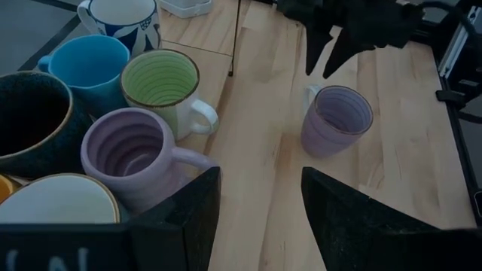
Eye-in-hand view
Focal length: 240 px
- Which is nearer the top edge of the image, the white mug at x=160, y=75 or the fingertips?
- the white mug at x=160, y=75
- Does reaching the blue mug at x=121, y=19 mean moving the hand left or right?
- left
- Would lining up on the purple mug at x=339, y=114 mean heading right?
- yes
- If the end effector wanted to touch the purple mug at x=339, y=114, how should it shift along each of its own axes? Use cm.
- 14.6 centimetres right, 4.4 centimetres down, 29.0 centimetres forward
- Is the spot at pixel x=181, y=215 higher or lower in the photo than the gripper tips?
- lower
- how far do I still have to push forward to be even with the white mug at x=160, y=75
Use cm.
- 21.5 centimetres
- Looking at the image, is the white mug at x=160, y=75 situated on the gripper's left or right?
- left
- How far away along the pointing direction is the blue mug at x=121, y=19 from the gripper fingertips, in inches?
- 9.7 inches
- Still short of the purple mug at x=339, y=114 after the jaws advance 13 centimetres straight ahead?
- yes
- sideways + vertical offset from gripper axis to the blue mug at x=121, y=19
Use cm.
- 16.7 centimetres left, 9.3 centimetres up
